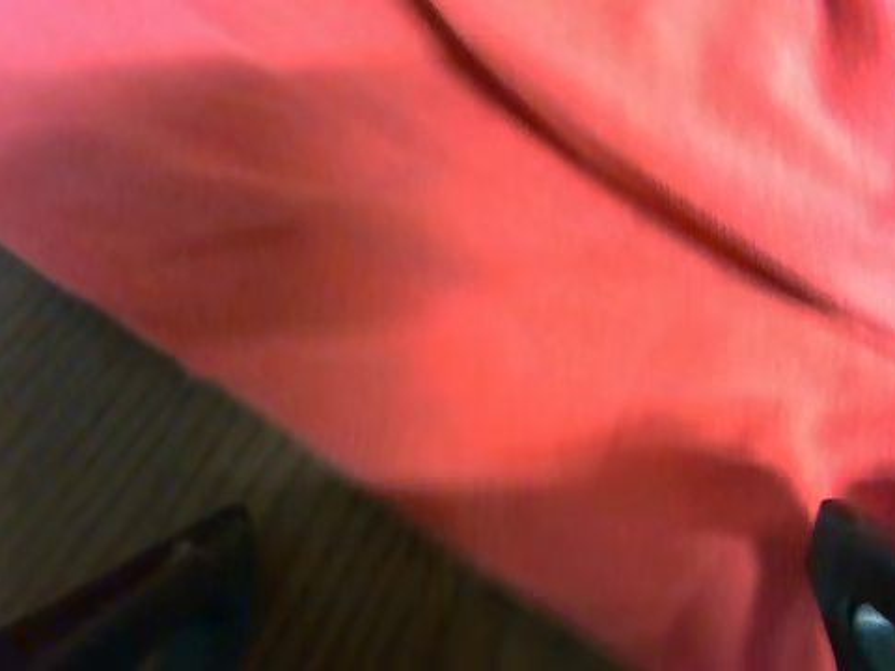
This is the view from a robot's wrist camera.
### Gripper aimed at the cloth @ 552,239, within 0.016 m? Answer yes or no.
no

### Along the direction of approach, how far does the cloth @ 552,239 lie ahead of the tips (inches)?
1.8 in ahead.

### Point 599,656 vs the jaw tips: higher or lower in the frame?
In the frame, point 599,656 appears lower than the jaw tips.

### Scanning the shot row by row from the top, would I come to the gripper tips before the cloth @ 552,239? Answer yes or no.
No.

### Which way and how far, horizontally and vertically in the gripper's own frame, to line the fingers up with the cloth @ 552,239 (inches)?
It's 0.2 in right and 1.5 in up.

